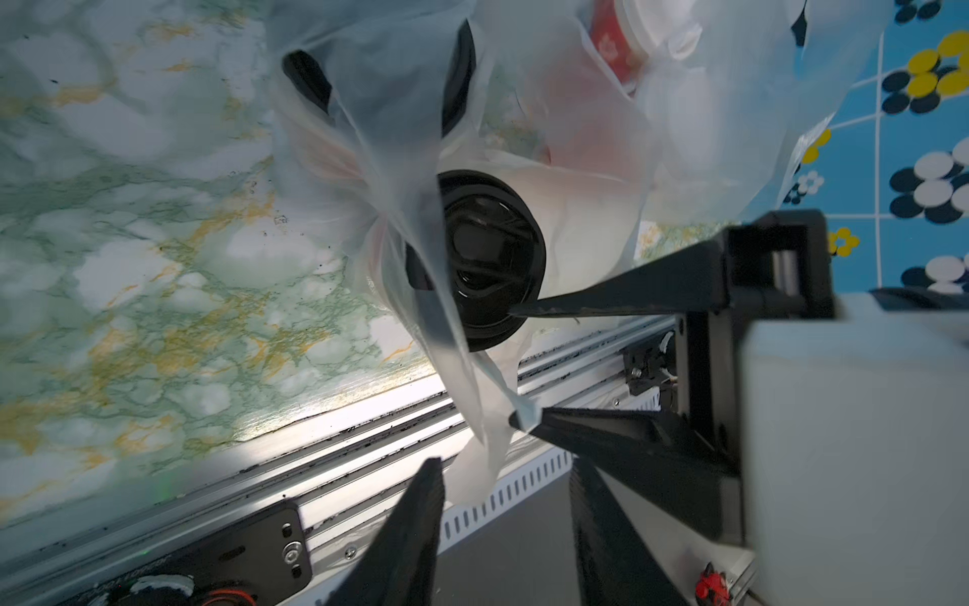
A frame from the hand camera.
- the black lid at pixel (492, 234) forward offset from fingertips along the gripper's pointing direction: 0.099 metres.
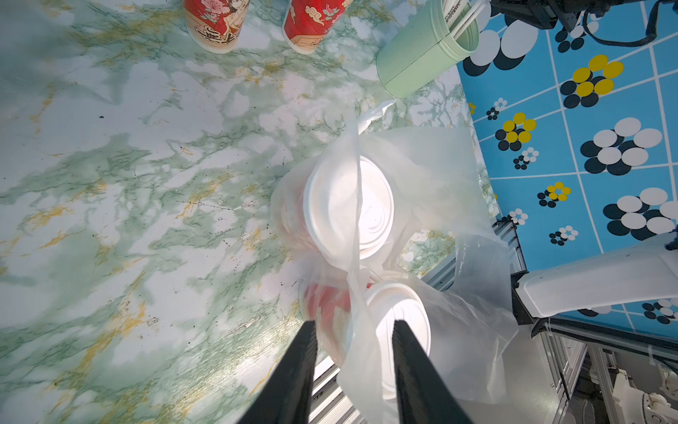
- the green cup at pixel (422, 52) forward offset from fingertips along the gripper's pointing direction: 0.400 metres.
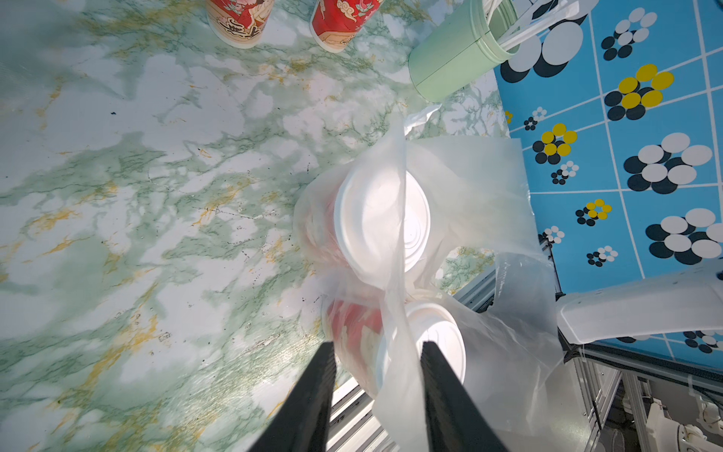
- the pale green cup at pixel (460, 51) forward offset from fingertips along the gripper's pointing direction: 0.395 metres.
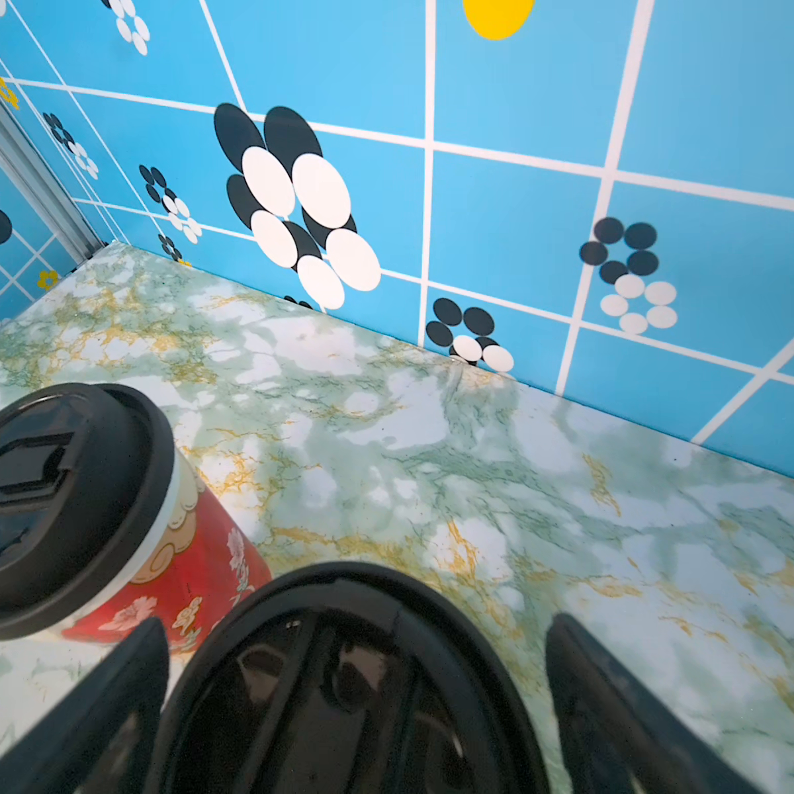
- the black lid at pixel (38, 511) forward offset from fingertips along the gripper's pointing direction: 0.044 metres.
